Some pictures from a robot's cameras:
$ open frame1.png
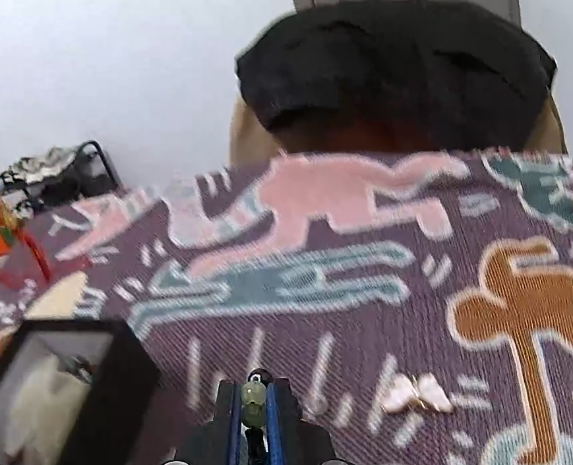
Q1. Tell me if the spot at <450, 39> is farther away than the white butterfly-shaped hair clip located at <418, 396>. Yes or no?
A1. yes

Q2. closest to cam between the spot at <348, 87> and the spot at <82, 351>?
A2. the spot at <82, 351>

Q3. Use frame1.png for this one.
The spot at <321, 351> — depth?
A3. 25.5 cm

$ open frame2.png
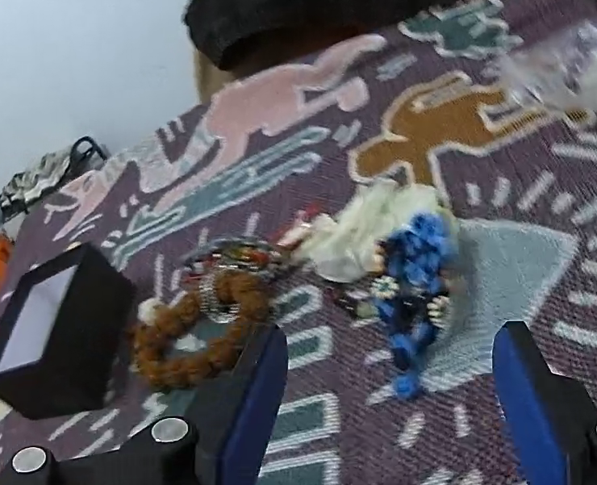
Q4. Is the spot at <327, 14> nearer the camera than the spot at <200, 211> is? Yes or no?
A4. no

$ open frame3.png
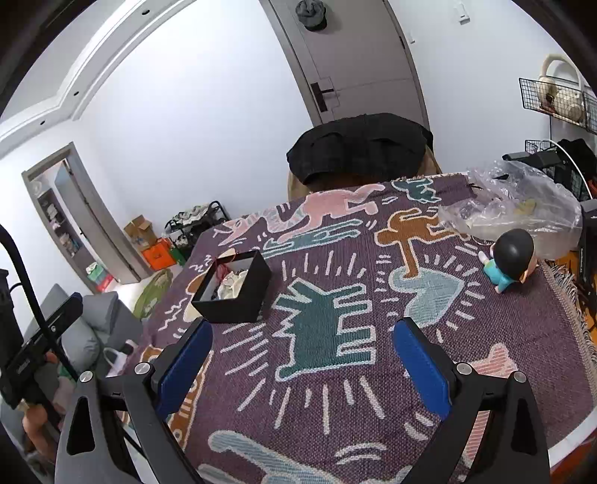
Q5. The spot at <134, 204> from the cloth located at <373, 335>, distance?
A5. 275.6 cm

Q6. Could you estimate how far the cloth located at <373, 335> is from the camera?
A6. 26.4 cm

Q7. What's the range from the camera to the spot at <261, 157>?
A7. 170.5 cm

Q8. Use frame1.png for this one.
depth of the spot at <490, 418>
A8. 19.1 cm

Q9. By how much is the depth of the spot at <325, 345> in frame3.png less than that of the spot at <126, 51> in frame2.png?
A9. 143.9 cm

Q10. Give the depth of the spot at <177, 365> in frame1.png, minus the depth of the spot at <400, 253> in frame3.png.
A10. -9.0 cm

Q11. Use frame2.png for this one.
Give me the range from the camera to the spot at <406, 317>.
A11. 24.1 cm

